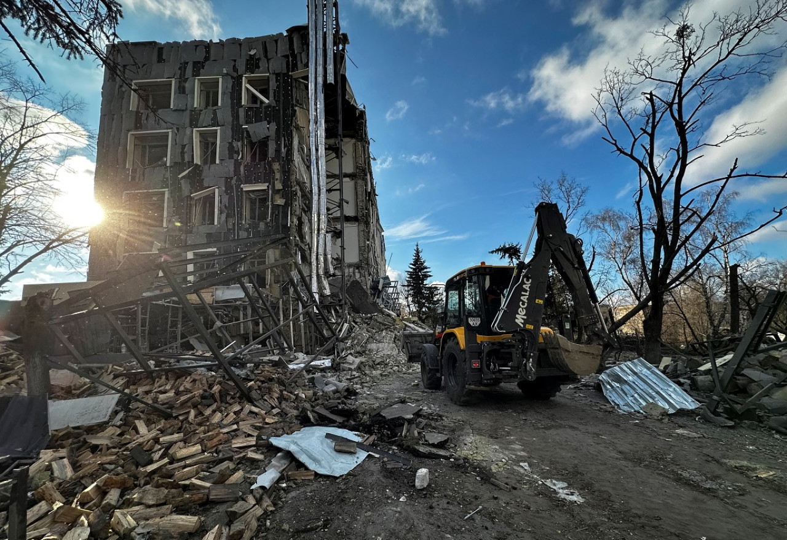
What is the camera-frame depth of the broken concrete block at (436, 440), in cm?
483.6
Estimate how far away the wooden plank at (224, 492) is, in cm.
330.1
